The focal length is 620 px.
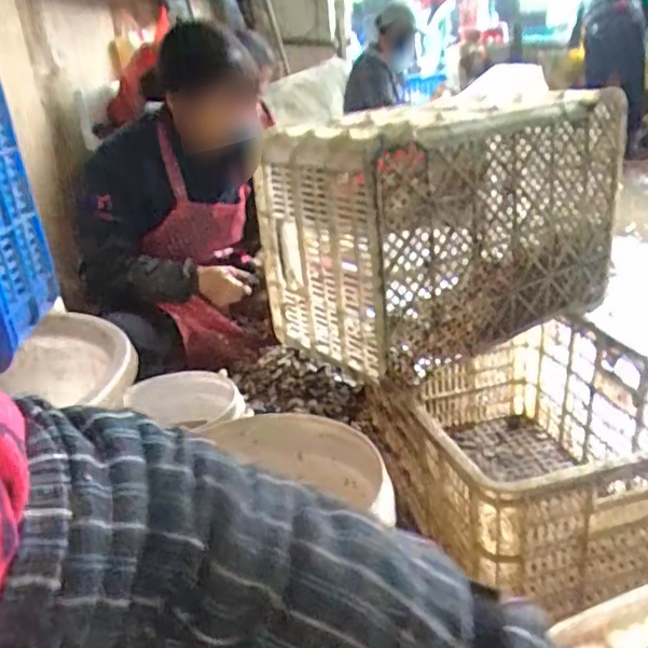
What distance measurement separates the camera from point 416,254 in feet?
2.985

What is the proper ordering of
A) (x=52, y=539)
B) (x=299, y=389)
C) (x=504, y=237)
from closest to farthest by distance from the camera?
(x=52, y=539)
(x=504, y=237)
(x=299, y=389)

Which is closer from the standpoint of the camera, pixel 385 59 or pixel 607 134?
pixel 607 134

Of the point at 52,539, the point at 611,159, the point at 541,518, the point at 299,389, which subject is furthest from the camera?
the point at 299,389

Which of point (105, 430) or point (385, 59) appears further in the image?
point (385, 59)

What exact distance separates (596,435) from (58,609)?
3.959ft

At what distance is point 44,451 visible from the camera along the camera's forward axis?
24.4 cm

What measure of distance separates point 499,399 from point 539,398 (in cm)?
8.9

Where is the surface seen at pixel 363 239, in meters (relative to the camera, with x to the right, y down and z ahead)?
(0.057, -0.120, 0.892)

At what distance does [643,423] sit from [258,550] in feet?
3.248

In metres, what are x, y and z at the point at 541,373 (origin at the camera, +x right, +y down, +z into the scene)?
(0.495, 0.113, 1.416)

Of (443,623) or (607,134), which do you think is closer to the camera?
(443,623)

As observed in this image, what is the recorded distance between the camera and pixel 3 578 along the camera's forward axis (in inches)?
8.28

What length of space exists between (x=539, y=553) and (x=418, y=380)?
0.314 m

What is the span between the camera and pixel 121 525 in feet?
0.812

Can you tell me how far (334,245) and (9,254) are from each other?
46.8cm

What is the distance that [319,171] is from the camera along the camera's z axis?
3.019 ft

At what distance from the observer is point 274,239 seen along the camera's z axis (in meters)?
1.105

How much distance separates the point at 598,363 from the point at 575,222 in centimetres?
26.8

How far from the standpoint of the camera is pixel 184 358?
163.3 cm

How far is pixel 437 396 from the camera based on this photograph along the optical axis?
1.418 meters

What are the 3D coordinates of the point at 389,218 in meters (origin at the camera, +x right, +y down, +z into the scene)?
(0.091, -0.146, 0.861)

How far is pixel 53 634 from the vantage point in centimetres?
22.6
